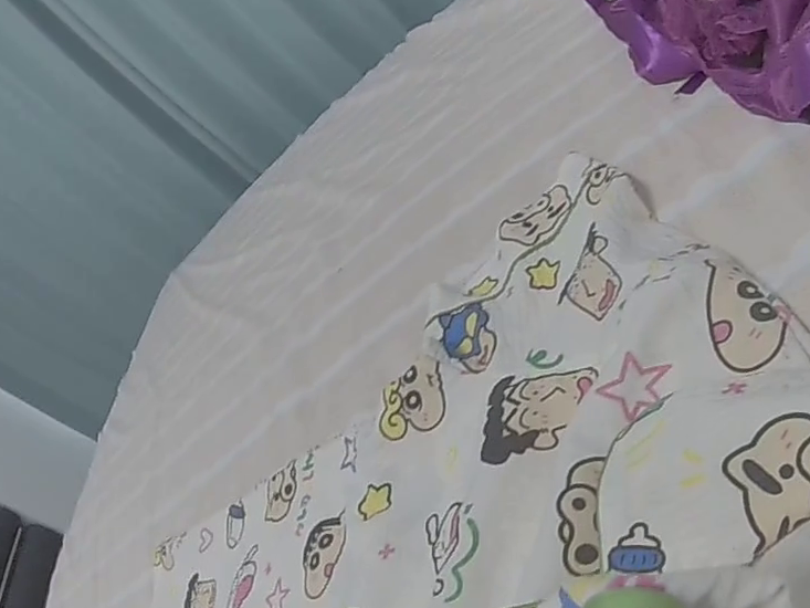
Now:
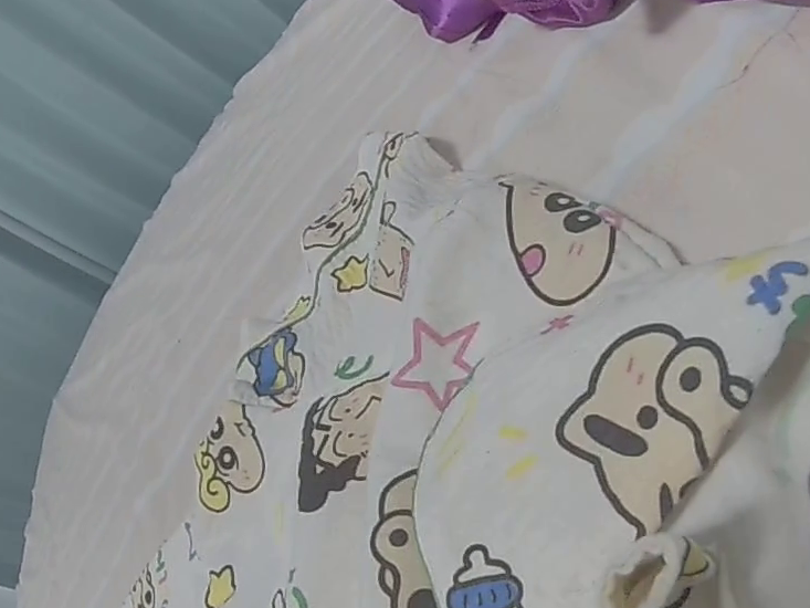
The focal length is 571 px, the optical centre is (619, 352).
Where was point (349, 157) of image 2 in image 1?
[545, 161]
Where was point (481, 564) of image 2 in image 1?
[640, 536]
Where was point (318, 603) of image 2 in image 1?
[487, 533]
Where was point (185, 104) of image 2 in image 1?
[349, 28]
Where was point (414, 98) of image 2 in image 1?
[614, 127]
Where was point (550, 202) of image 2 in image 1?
[741, 289]
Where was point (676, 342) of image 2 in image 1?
out of view
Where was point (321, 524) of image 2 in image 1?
[501, 475]
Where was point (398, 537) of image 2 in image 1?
[578, 503]
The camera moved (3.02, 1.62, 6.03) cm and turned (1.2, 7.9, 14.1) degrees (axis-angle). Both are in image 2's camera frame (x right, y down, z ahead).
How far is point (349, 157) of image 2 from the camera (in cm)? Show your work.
In image 1: (545, 161)
Lens distortion: too large to triangulate
Depth ~ 33.2 cm
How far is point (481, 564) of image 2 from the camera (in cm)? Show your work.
In image 1: (640, 536)
Lens distortion: too large to triangulate
Depth ~ 12.5 cm
